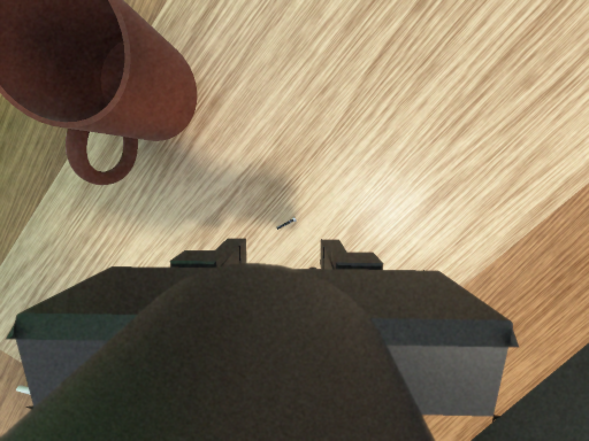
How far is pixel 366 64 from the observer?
0.19 meters

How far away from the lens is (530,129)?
0.20 m

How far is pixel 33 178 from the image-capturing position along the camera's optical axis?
8.70 inches

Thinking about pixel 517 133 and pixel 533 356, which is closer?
pixel 517 133

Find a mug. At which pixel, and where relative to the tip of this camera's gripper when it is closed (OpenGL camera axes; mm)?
(85, 74), offset (-154, 136, -14)

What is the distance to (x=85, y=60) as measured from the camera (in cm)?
17.9

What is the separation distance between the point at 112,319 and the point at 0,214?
0.29 meters

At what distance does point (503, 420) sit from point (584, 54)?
53.6cm

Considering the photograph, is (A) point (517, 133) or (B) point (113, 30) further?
(A) point (517, 133)

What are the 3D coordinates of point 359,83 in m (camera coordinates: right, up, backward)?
(0.054, 0.115, -0.196)

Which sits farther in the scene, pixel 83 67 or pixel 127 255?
pixel 127 255

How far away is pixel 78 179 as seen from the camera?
0.722ft

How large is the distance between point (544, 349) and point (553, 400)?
0.22 meters

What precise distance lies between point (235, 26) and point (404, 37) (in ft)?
0.45

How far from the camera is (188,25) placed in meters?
0.19

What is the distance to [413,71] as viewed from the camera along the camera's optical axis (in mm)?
193

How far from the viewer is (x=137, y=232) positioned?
0.759 ft

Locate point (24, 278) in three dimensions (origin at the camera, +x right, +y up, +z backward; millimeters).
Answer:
(-282, -61, -246)
